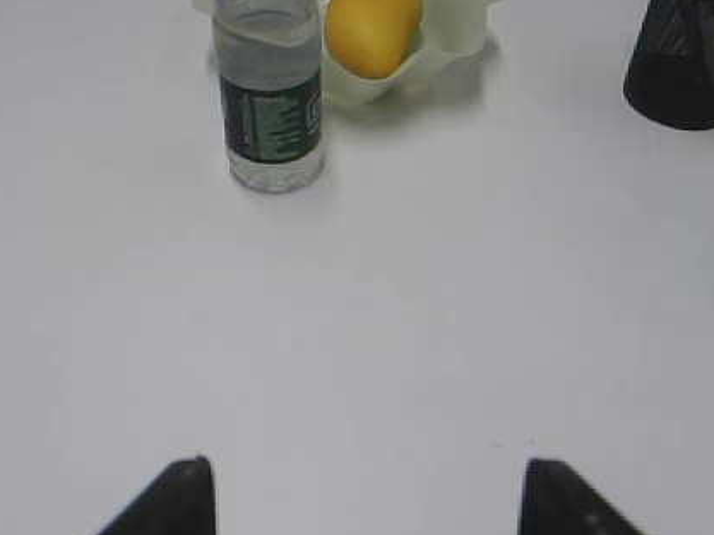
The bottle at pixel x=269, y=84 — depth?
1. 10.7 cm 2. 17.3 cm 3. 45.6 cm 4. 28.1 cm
3
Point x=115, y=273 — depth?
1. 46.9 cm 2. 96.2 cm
1
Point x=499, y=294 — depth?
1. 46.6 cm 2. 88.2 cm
1
